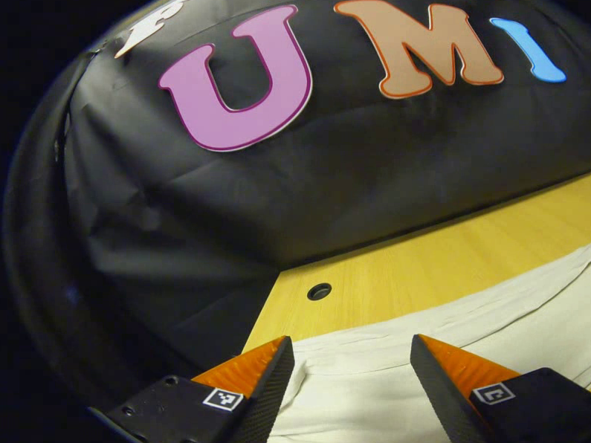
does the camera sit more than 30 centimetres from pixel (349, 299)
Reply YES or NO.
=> YES
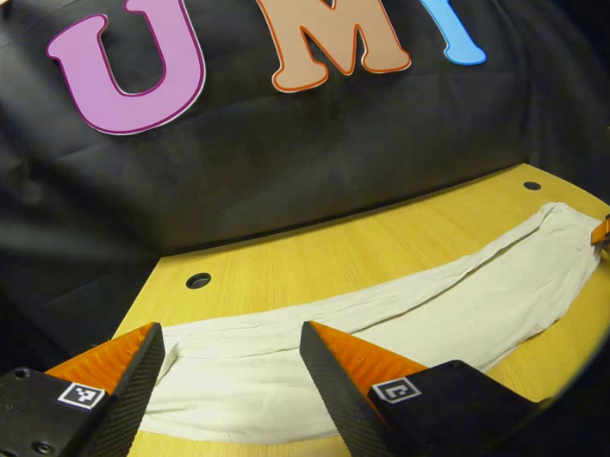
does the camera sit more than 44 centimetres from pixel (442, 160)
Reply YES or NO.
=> YES
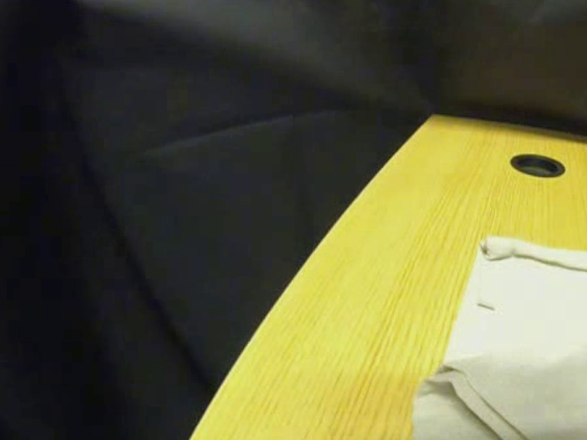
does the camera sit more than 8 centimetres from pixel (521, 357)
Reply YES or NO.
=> YES
